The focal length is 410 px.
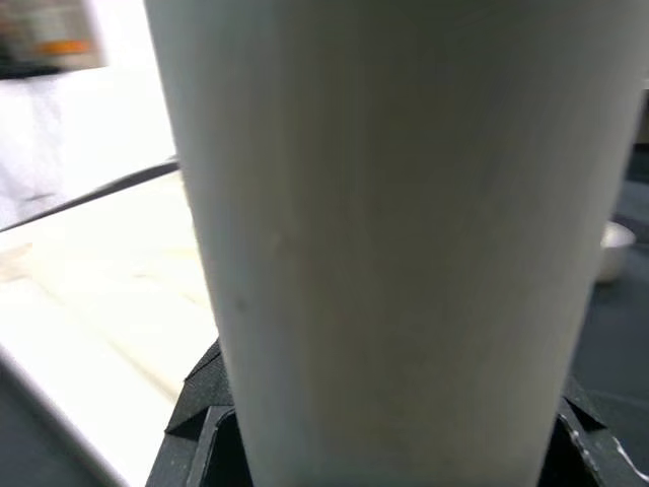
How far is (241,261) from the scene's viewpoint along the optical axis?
0.052 m

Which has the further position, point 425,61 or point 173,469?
point 173,469

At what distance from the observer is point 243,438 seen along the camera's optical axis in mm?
66

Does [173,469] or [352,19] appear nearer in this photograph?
[352,19]

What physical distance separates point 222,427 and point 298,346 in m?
0.023

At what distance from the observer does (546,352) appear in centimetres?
5.6

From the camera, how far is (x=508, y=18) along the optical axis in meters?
0.039

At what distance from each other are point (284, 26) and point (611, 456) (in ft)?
0.241

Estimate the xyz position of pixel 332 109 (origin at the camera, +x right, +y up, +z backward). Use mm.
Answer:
(1, 14, -43)

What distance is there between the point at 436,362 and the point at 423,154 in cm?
2.7

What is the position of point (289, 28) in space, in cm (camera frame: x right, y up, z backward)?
(-0.4, 2.1, -4.1)

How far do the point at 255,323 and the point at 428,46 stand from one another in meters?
0.039

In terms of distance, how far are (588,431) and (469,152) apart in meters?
0.052

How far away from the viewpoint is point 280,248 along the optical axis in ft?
0.161

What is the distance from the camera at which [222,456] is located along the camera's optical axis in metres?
0.064

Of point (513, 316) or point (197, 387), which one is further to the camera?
point (197, 387)

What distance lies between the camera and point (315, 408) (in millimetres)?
58

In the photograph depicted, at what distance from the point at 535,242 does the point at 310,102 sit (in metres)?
0.030

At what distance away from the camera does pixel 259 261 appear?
5.1 centimetres

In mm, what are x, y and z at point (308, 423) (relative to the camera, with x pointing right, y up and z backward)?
(-3, -26, -59)

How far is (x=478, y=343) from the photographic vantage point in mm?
52
